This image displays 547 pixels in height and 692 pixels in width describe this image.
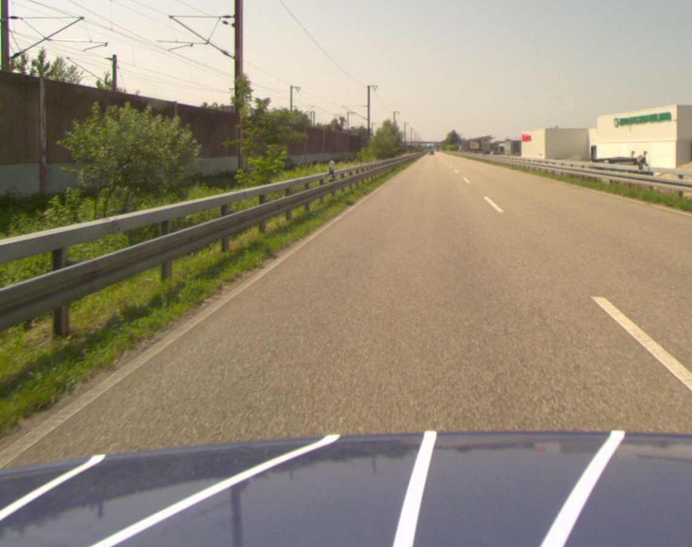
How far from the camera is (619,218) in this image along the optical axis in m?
11.8

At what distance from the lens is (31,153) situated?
49.3ft

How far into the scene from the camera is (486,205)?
15.4m

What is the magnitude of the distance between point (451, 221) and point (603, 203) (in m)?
5.41

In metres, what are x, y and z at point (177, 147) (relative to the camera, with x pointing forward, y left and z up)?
(12.46, 3.54, 2.76)

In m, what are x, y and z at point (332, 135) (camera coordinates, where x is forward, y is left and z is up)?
(54.23, 0.99, 13.48)

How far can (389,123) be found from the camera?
248ft

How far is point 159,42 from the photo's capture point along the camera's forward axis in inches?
1150

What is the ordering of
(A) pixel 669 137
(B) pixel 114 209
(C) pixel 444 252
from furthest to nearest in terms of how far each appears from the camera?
(A) pixel 669 137, (B) pixel 114 209, (C) pixel 444 252

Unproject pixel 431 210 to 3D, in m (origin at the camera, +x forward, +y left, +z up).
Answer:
(14.78, -2.40, 1.66)

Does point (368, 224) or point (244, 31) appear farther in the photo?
point (244, 31)

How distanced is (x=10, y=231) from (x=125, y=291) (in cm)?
657

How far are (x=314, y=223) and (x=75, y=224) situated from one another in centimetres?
479

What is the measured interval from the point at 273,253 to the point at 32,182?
9.31 metres

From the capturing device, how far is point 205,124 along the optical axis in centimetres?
2499

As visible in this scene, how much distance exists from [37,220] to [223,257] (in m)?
5.69

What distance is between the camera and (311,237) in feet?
36.6

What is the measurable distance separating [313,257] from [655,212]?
8837 mm

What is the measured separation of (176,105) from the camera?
868 inches

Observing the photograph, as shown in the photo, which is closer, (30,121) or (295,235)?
(295,235)

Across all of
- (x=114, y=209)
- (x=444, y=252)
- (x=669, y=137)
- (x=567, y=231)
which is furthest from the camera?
(x=669, y=137)

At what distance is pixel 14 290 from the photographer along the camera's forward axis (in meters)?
8.17

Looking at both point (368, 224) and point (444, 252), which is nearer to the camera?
point (444, 252)
